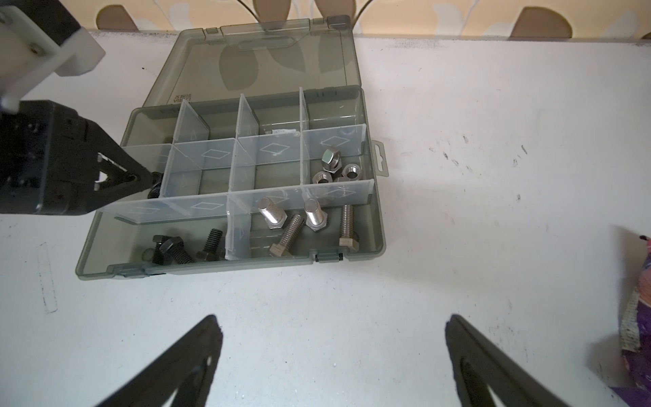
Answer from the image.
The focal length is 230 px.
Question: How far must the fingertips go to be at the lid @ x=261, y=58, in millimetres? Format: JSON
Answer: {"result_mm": 427}

